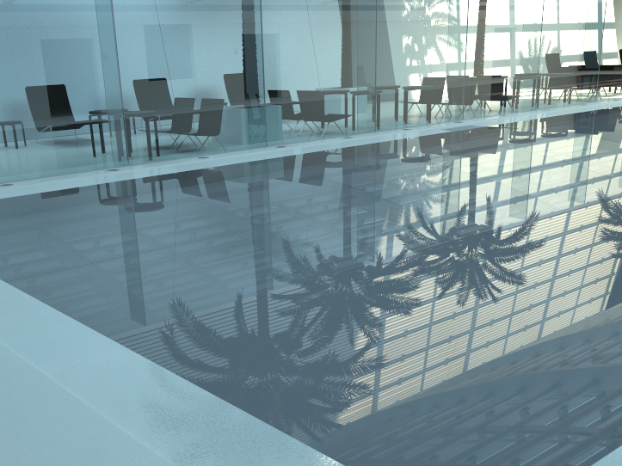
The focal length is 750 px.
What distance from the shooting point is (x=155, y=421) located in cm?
349

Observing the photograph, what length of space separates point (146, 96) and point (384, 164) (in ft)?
12.9

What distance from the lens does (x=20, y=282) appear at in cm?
596

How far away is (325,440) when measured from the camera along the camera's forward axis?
3322 millimetres

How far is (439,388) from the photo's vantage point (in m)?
3.85

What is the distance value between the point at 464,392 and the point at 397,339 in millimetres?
809

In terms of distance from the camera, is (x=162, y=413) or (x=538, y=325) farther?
(x=538, y=325)

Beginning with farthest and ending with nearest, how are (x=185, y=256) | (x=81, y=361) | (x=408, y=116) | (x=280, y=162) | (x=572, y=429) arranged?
(x=408, y=116) > (x=280, y=162) > (x=185, y=256) > (x=81, y=361) > (x=572, y=429)

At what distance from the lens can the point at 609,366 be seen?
408cm

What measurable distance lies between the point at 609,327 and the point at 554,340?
448 mm

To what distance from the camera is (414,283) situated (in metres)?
5.67

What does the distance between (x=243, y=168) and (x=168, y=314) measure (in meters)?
6.92

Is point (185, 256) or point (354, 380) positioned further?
point (185, 256)

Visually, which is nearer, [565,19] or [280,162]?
[280,162]

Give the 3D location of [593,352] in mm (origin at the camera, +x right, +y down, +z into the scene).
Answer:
(1590, 682, 4276)

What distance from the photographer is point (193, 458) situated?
3.13 m

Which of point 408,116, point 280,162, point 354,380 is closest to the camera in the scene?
point 354,380

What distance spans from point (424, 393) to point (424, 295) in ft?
5.39

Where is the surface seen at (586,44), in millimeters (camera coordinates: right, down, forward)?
(7023, -4747, 20521)

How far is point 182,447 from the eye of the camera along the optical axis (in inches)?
127

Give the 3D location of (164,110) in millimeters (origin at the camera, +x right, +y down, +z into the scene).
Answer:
(-2388, -1969, 12474)

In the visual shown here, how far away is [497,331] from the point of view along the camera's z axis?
4638 mm

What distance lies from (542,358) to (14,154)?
29.2 ft
